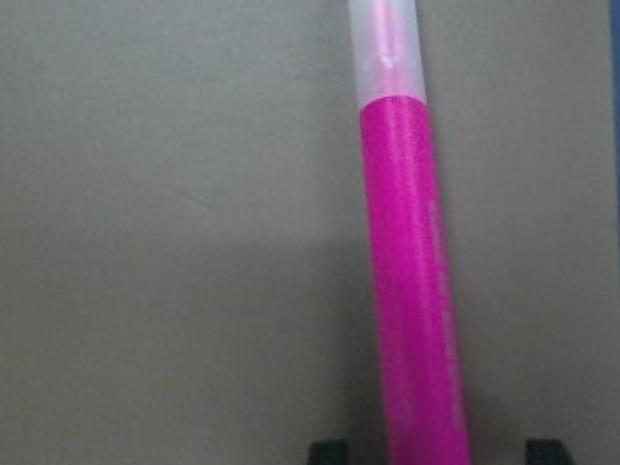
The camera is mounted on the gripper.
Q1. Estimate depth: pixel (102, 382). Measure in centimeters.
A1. around 17.7 centimeters

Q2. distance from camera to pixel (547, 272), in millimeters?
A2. around 167 millimeters

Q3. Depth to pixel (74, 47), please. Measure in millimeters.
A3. around 194 millimeters

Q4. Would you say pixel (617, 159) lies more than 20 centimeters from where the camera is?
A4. nope

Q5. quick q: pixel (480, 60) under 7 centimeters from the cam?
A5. nope

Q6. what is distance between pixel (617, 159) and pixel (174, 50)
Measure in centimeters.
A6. around 10.8 centimeters

